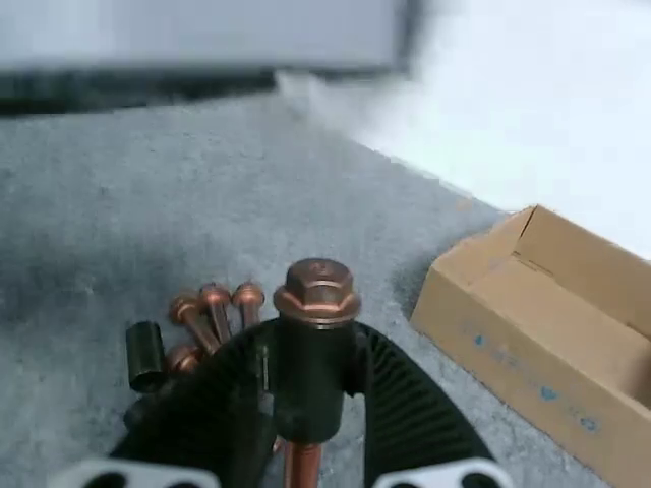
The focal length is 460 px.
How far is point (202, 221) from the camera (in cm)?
35.4
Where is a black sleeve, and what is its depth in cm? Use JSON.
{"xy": [307, 390], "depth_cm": 10.6}
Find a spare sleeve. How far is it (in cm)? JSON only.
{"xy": [145, 356], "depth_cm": 23.1}
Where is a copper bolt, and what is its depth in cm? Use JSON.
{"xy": [320, 290], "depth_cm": 9.8}
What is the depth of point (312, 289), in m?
0.097
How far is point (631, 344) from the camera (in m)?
0.334
